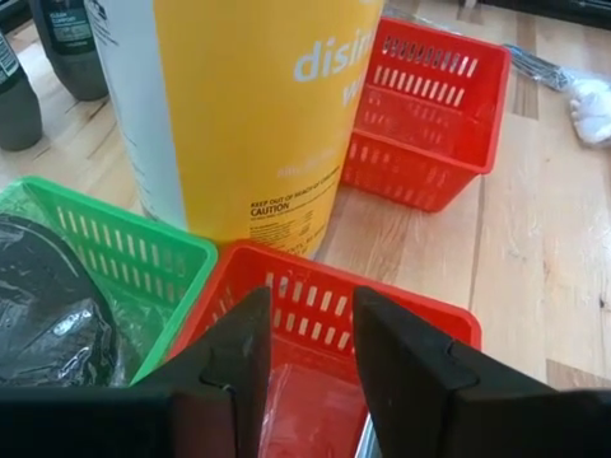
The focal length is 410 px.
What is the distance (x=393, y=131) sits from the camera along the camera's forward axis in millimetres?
343

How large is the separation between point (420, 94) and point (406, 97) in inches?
0.47

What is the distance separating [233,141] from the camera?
0.478ft

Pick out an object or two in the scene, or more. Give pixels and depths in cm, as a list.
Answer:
- red tray (290, 299): 20.2 cm

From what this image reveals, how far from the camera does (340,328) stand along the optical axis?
8.09 inches

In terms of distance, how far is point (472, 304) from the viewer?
0.251 metres

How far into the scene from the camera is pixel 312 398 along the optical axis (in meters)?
0.204

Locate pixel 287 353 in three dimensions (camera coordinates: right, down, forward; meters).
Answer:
(-0.010, 0.065, 0.216)

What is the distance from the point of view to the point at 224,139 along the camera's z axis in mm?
144

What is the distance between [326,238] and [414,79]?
18.0 cm

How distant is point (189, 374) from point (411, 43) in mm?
349

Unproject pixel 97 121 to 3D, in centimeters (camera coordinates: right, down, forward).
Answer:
(-16.7, -8.6, 31.9)

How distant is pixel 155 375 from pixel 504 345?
227mm

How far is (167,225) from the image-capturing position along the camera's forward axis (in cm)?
19.1

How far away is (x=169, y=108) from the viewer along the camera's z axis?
0.135 m

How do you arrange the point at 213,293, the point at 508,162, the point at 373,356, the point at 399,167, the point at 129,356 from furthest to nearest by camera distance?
the point at 508,162 > the point at 399,167 > the point at 129,356 > the point at 213,293 > the point at 373,356

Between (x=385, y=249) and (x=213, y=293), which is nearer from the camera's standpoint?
(x=213, y=293)

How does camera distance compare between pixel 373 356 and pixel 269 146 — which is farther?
pixel 269 146
